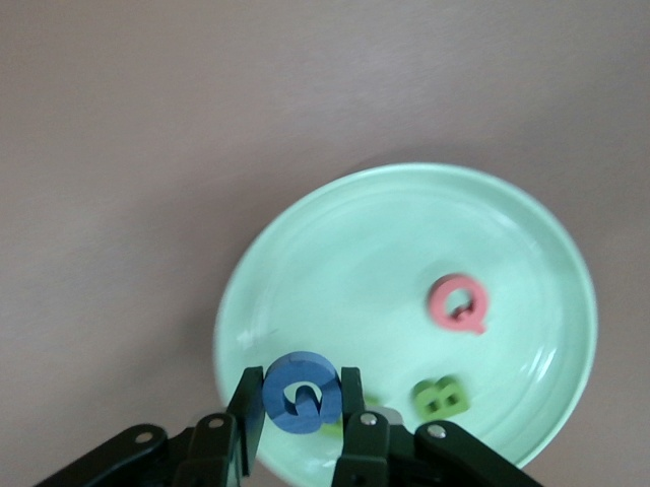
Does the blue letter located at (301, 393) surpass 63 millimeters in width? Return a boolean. False
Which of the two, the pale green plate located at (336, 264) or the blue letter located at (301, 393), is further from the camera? Comparing the pale green plate located at (336, 264) with the blue letter located at (301, 393), the object at greater depth is the pale green plate.
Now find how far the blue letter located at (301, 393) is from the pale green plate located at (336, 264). The blue letter located at (301, 393) lies at a distance from the pale green plate located at (336, 264) of about 86 millimeters.
